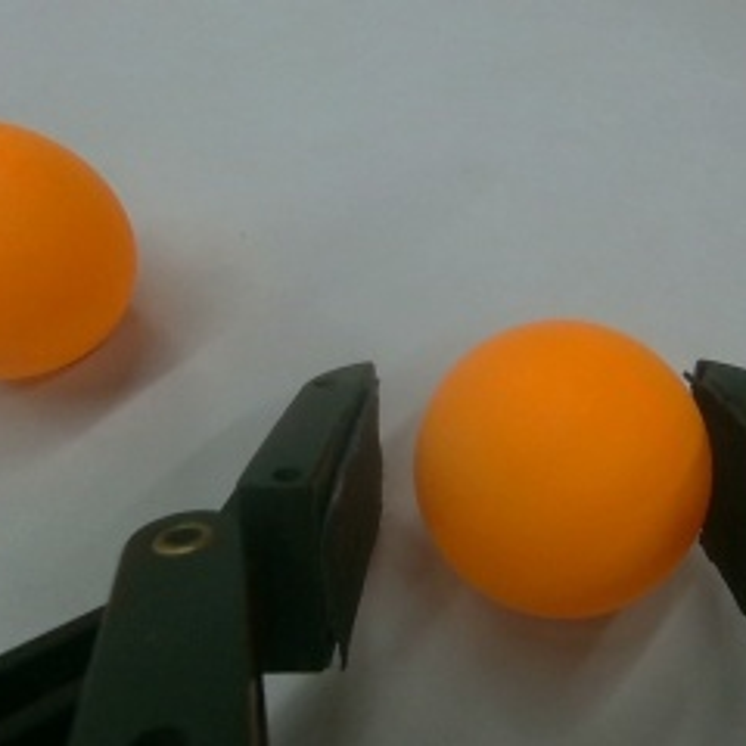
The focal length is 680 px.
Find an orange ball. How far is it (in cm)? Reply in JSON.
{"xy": [564, 458], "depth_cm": 6.9}
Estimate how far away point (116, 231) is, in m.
0.107
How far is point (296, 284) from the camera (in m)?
0.133
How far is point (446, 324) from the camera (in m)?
0.131
